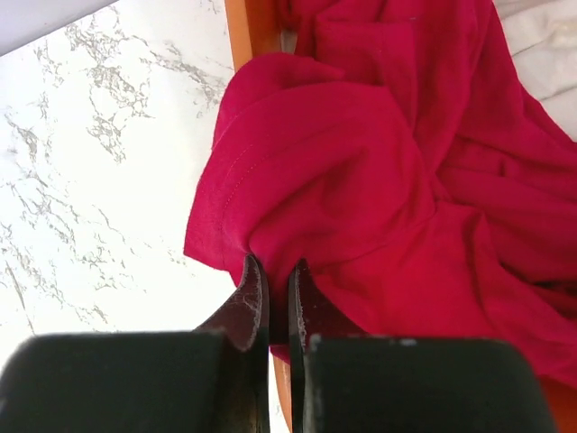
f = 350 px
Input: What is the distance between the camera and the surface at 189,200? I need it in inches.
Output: Approximately 12.6in.
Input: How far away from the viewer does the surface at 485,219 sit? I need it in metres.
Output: The depth is 0.200m.
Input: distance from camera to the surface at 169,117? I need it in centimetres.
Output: It's roughly 31.8cm from the lens.
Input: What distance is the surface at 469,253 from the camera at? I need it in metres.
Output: 0.199m, roughly.
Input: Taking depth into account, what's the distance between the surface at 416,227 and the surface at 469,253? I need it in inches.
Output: Straight line: 1.8in.
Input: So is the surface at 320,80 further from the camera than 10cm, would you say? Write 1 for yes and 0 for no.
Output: 1
